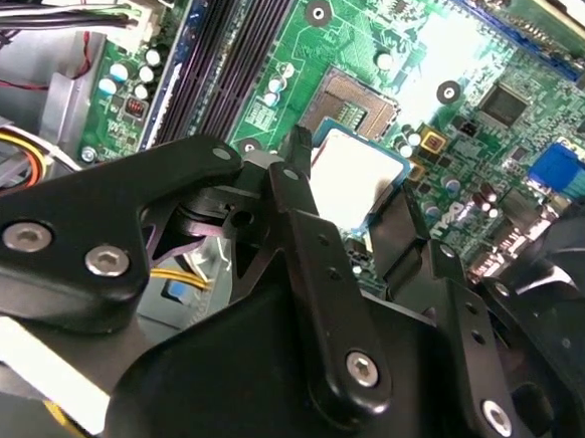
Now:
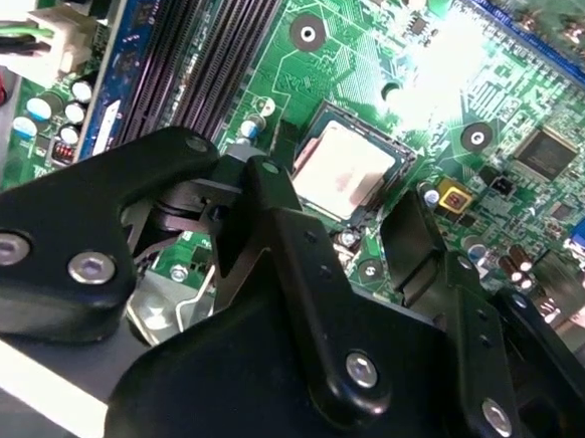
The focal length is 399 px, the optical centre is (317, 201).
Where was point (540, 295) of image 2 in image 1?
[507, 225]
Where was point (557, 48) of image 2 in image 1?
[500, 19]
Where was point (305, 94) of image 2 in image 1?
[316, 60]
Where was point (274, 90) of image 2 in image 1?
[293, 57]
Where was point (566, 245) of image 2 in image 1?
[524, 182]
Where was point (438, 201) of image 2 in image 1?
[420, 143]
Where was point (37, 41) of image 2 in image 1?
[129, 18]
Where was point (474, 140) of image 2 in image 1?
[447, 94]
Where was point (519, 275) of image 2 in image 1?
[488, 206]
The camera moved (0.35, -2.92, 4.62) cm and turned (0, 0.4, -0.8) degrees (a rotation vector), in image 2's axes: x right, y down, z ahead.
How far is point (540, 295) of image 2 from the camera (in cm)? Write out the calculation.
Match in image 1: (507, 225)
Lens distortion: small
With the camera's turn undone = (507, 225) rotated by (0, -0.4, 0.8) degrees = (503, 228)
Parallax in y = 228 - 295 = -67 px
Pixels from centre = 228 - 201 = 27 px
Depth = (focal length * move down - pixels from centre * move ahead) / parallax = (399 * (-2.92) - 27 * 4.62) / (-67) = (-1165.08 - 124.74) / (-67) = -1289.82 / (-67) = 19.3 cm
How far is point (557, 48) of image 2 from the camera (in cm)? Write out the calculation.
Match in image 1: (500, 19)
Lens distortion: small
With the camera's turn undone = (500, 19) rotated by (0, -0.4, 0.8) degrees = (499, 22)
Parallax in x = 499 - 557 = -58 px
Pixels from centre = 499 - 317 = 182 px
Depth = (focal length * move right - pixels from centre * move ahead) / parallax = (399 * 0.35 - 182 * 4.62) / (-58) = (139.65 - 840.84) / (-58) = -701.19 / (-58) = 12.1 cm
